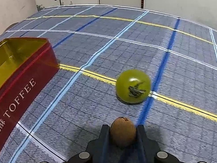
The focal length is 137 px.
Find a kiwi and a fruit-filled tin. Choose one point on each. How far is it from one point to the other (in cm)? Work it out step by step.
Kiwi: at (123, 131), depth ≈ 10.8 cm
Fruit-filled tin: at (10, 85), depth ≈ 11.3 cm
Gap in the image plane ≈ 13.1 cm
Depth gap = 11.3 - 10.8 = 0.5 cm
Distance = √(gap in the image plane² + depth gap²) = √(13.1² + 0.5²) = 13.1 cm
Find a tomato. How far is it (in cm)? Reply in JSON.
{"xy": [133, 86], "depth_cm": 13.0}
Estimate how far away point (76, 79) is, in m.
0.175
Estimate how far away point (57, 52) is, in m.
0.225
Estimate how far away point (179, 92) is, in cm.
16.0
